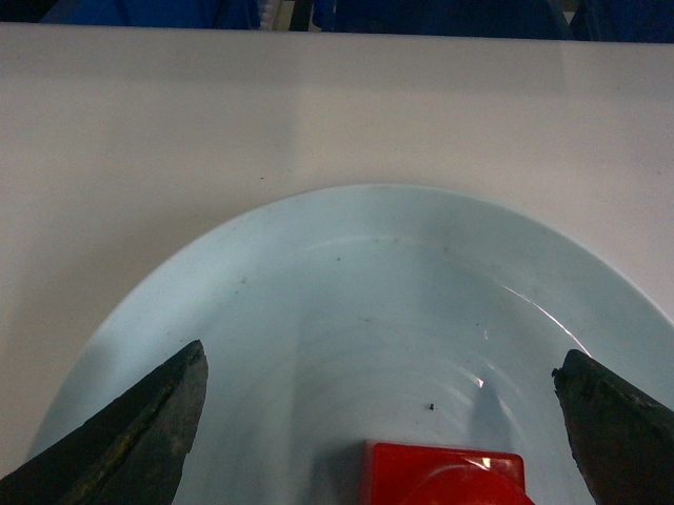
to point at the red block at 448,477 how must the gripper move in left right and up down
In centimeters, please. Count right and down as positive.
1.5, 1.9
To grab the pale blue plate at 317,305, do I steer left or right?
left
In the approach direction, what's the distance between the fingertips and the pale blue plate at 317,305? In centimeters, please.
3.4
